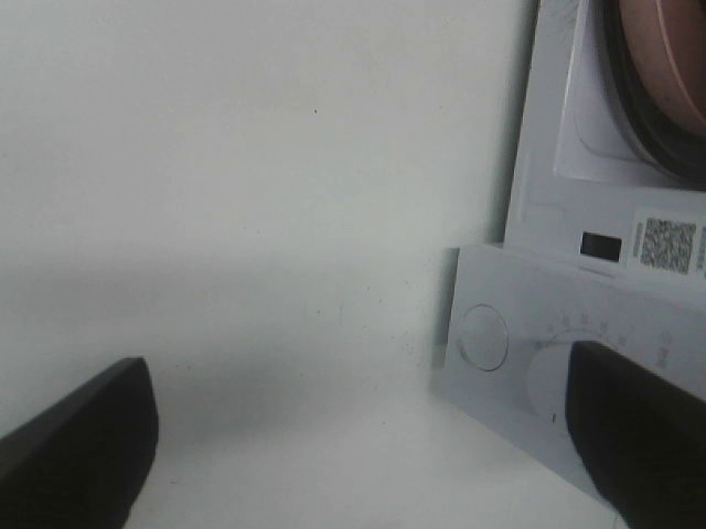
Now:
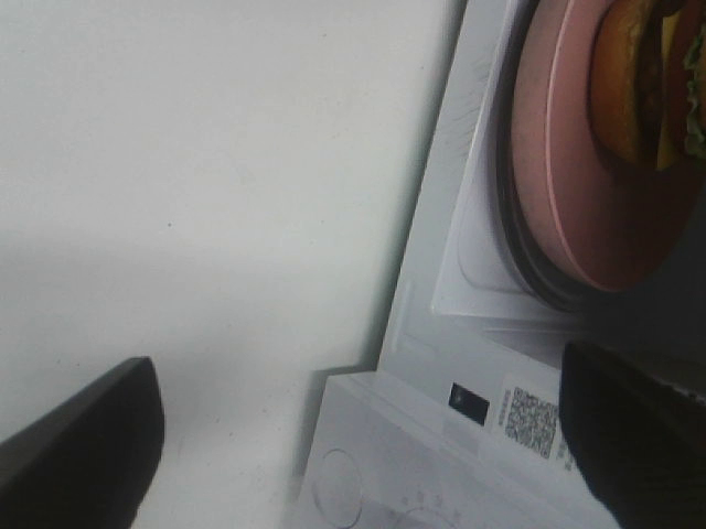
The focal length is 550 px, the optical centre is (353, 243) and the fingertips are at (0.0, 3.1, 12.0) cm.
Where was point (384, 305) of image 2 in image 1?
[504, 187]
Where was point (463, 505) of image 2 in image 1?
[609, 316]
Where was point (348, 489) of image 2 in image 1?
[492, 335]
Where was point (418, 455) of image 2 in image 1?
[559, 287]
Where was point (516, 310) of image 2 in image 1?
[638, 174]
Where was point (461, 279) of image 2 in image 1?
[580, 146]
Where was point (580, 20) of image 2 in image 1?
out of view
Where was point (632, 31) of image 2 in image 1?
out of view
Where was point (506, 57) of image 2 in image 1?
out of view
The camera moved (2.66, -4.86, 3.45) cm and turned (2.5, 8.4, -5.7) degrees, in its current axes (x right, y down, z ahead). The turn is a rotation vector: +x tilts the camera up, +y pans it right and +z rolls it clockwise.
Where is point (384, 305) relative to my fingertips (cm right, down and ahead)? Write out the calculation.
In image 1: (504, 187)
Lens distortion: small
Without the rotation = (504, 187) rotated by (-2.5, -8.4, 5.7) degrees = (423, 223)
Parallax in y = 223 - 305 = -82 px
Pixels from centre = 223 - 243 = -20 px
Depth = (focal length * move down - pixels from centre * move ahead) / parallax = (550 * (-4.86) - (-20) * 3.45) / (-82) = (-2673 - (-69)) / (-82) = -2604 / (-82) = 31.8 cm
Right of the camera = (x - centre x) * depth / focal length = (384 - 353) * 31.8 / 550 = 1.8 cm
Down from the camera = (y - centre y) * depth / focal length = (305 - 243) * 31.8 / 550 = 3.6 cm
Offset = (right, down, depth) - fingertips = (1.8, 3.6, 31.8) - (0.0, 3.1, 12.0) = (1.8, 0.5, 19.8) cm
Is that point where the fingertips would close? no
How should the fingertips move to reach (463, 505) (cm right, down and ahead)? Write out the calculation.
In image 1: (609, 316)
Lens distortion: small
Without the rotation = (609, 316) rotated by (-2.5, -8.4, 5.7) degrees = (509, 356)
Parallax in y = 356 - 505 = -149 px
Pixels from centre = 356 - 243 = 113 px
Depth = (focal length * move down - pixels from centre * move ahead) / parallax = (550 * (-4.86) - 113 * 3.45) / (-149) = (-2673 - 389.85) / (-149) = -3062.85 / (-149) = 20.6 cm
Right of the camera = (x - centre x) * depth / focal length = (463 - 353) * 20.6 / 550 = 4.1 cm
Down from the camera = (y - centre y) * depth / focal length = (505 - 243) * 20.6 / 550 = 9.8 cm
Offset = (right, down, depth) - fingertips = (4.1, 9.8, 20.6) - (0.0, 3.1, 12.0) = (4.1, 6.7, 8.6) cm
Is that point where the fingertips would close? no
